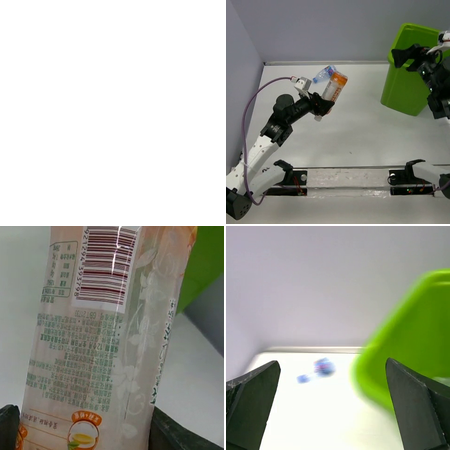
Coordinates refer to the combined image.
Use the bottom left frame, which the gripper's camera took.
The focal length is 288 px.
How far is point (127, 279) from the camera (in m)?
0.11
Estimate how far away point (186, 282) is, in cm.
52.8
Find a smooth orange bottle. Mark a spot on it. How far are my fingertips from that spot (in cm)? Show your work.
Where the fingertips would meet: pixel (81, 407), depth ≈ 14.9 cm
Smooth orange bottle: pixel (98, 365), depth ≈ 10.9 cm
Forward = object depth − fingertip depth = 10.9 − 14.9 = -4.0 cm
Right of the fingertips ≈ 0.8 cm
Down from the fingertips ≈ -2.0 cm
Distance = √(forward² + right² + down²) = √((-4.0)² + 0.8² + (-2.0)²) = 4.5 cm
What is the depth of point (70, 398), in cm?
11.0
